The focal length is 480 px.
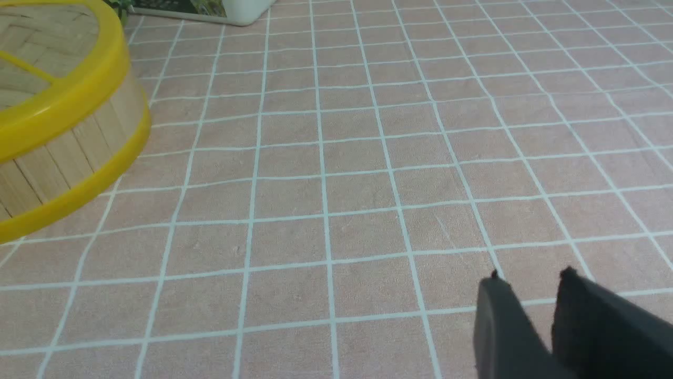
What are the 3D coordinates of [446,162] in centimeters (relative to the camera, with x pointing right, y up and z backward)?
(7.0, 2.5, -33.6)

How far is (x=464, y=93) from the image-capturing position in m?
0.40

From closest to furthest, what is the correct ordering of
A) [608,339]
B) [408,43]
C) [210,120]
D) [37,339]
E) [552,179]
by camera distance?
1. [608,339]
2. [37,339]
3. [552,179]
4. [210,120]
5. [408,43]

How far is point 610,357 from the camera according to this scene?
0.08m

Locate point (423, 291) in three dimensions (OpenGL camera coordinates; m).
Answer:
(0.042, -0.051, -0.258)

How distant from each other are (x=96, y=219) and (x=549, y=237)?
0.28 m

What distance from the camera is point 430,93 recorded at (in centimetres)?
40.4

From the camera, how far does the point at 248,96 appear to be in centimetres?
41.6

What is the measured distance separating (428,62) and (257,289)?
0.28 m

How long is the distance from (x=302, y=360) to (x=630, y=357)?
6.94 inches

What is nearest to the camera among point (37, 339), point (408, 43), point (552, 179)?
point (37, 339)

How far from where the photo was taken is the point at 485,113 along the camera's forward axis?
378 millimetres

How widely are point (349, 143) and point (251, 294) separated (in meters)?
0.15

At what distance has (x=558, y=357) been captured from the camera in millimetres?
105

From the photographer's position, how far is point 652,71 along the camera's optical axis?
16.12 inches

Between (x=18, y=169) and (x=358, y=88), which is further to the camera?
(x=358, y=88)

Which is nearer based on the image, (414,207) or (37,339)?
(37,339)

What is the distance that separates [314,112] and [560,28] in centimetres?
27.4

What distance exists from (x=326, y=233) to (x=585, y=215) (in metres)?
0.16

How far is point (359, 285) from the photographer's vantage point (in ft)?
0.86

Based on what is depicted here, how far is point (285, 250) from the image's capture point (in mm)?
285

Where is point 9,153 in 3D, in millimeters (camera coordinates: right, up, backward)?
(-192, 25, -271)

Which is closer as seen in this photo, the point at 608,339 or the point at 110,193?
the point at 608,339
